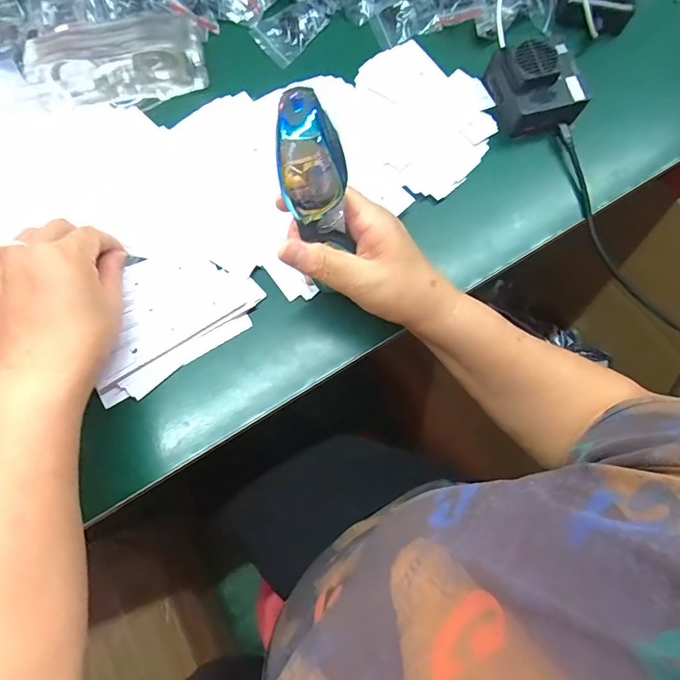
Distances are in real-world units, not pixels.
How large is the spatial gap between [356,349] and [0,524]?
25.7 centimetres

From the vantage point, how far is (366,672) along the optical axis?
0.790 ft

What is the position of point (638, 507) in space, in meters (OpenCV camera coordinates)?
(0.134, 0.075, 0.197)

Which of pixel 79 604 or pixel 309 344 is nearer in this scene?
pixel 79 604

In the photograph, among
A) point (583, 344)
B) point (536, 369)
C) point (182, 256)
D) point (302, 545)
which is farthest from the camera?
point (583, 344)

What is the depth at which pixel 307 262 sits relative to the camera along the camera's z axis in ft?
0.957

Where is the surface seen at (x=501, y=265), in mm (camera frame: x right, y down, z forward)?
(146, -67, 395)

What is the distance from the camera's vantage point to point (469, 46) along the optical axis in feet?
1.485

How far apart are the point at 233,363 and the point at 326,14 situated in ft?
1.223

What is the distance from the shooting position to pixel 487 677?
0.187 meters

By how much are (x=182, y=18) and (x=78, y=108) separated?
0.429ft

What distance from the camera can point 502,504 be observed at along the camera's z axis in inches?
9.66

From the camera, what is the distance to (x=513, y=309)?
95.3cm

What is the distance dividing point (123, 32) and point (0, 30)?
0.133 m

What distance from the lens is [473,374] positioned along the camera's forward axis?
1.163 feet

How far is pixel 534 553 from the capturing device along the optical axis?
0.210m

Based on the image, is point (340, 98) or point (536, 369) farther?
point (340, 98)

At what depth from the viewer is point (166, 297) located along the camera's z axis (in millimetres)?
378

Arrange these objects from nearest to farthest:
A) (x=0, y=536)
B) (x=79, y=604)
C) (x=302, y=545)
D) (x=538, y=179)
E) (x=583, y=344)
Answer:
1. (x=0, y=536)
2. (x=79, y=604)
3. (x=538, y=179)
4. (x=302, y=545)
5. (x=583, y=344)

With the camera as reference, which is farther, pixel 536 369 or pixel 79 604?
pixel 536 369

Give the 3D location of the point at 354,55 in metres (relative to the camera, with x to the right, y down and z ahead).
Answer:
(0.015, -0.289, 0.445)

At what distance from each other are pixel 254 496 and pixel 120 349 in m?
0.309

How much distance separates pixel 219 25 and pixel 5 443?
1.431 ft
